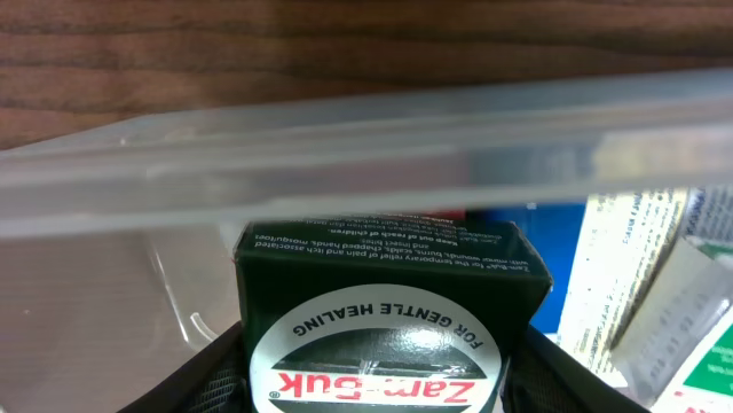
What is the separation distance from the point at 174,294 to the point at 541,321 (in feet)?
0.469

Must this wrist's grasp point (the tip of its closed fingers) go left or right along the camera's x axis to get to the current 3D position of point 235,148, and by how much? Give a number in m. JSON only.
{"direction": "left", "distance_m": 0.046}

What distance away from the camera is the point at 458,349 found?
0.254ft

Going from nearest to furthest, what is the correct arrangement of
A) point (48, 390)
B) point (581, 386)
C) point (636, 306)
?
point (581, 386), point (636, 306), point (48, 390)

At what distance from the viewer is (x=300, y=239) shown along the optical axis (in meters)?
0.072

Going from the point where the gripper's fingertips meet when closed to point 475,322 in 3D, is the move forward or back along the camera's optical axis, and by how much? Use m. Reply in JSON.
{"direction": "back", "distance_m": 0.020}

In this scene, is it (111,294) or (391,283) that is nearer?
(391,283)

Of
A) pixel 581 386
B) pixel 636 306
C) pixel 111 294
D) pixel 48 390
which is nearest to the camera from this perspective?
pixel 581 386

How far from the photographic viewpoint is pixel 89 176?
136mm

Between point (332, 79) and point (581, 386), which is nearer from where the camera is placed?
point (581, 386)

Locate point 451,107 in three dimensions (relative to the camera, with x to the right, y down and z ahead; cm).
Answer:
(2.7, -3.3, 12.2)

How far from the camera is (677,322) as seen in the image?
0.100m

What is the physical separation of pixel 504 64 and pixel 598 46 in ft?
0.095

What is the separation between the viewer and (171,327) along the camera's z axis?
0.165 meters

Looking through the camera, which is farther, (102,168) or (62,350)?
(62,350)

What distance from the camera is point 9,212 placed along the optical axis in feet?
0.470

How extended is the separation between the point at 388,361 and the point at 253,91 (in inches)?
3.70

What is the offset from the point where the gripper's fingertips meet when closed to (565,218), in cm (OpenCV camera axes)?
(5.5, -3.1, 0.8)

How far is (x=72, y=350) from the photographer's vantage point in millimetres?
172

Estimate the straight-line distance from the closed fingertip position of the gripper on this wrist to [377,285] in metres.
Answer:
0.032

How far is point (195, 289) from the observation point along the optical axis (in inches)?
6.15

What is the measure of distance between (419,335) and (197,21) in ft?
0.369

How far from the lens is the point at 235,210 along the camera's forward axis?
139 millimetres

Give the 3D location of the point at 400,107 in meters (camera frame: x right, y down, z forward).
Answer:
(0.010, -0.033, 0.124)

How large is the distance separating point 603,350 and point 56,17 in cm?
20.7

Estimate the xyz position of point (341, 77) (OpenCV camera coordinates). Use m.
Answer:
(-0.009, -0.042, 0.121)

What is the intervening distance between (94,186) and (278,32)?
0.298 ft
